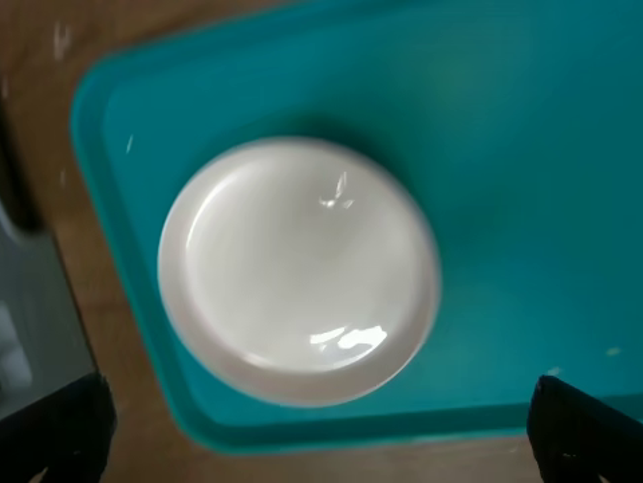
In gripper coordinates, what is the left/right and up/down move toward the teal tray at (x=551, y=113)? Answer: Aligning the claw with the teal tray at (x=551, y=113) in the end effector's frame takes 135 mm right and 33 mm up.
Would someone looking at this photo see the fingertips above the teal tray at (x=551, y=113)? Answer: No.
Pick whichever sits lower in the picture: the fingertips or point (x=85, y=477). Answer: In the picture, point (x=85, y=477) appears lower than the fingertips.
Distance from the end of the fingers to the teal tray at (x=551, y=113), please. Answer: The fingertips are 235 mm from the teal tray at (x=551, y=113).
